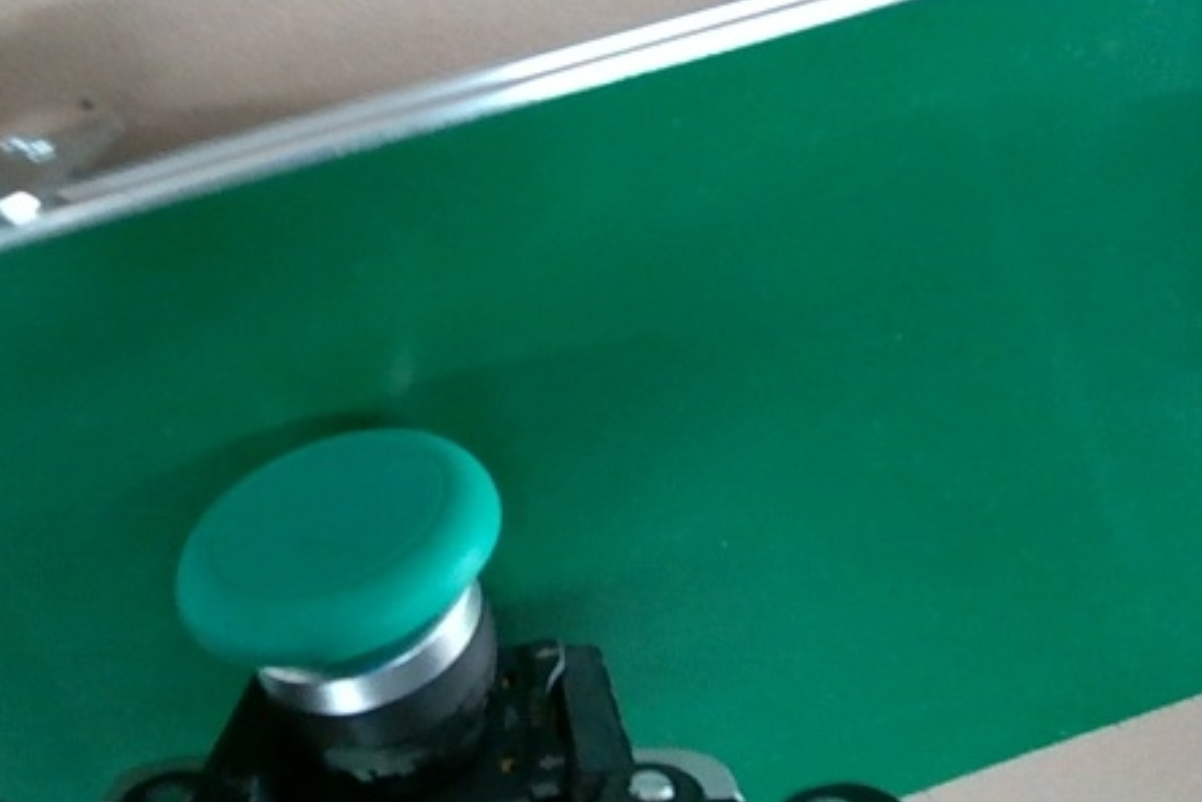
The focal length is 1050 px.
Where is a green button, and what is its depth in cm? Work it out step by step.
Location: (344, 544)
Endpoints: (187, 628), (487, 478)
Span in the image = sqrt((487 - 187)**2 + (628 - 478)**2) = 335 px
True span ~ 4.0 cm
Distance from the camera = focal length * true span / span in the image = 1050 * 4.0 / 335 = 12.5 cm
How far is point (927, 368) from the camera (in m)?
0.161
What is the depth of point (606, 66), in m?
0.138
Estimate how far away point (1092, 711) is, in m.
0.196
